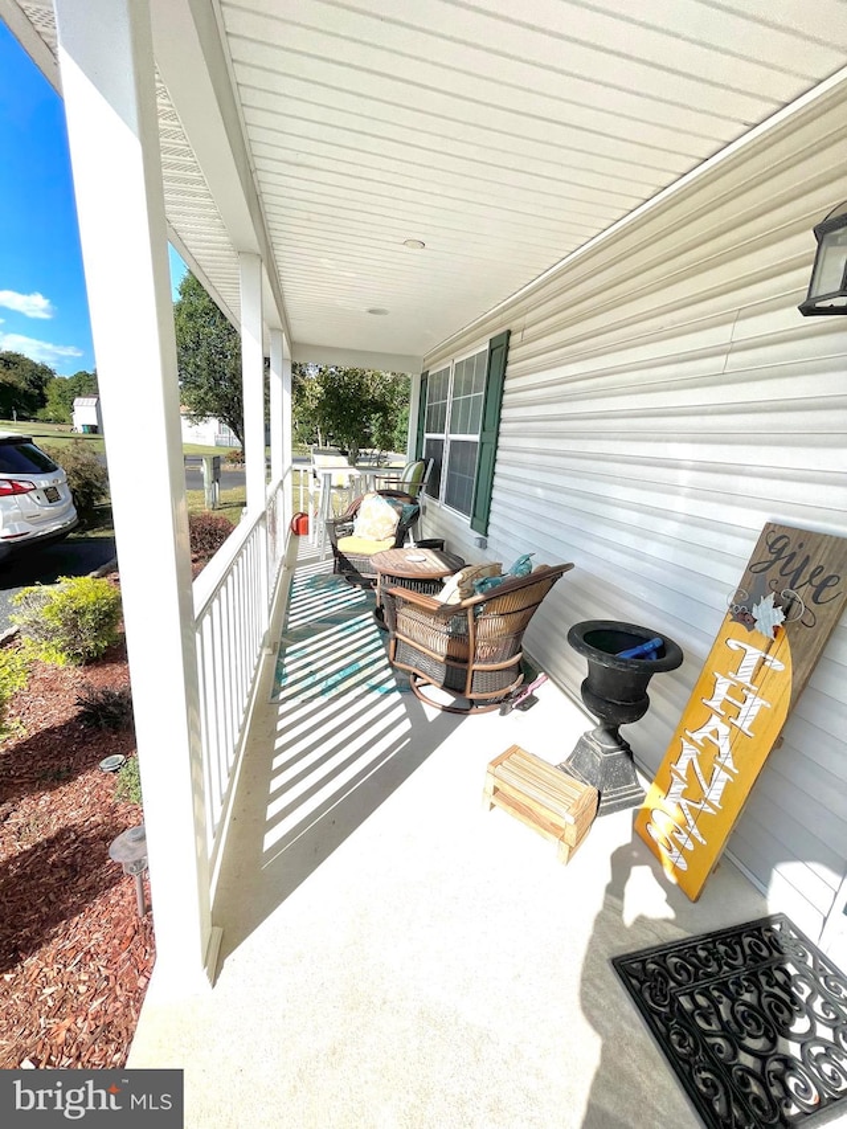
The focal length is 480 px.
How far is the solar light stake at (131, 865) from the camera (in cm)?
149.1
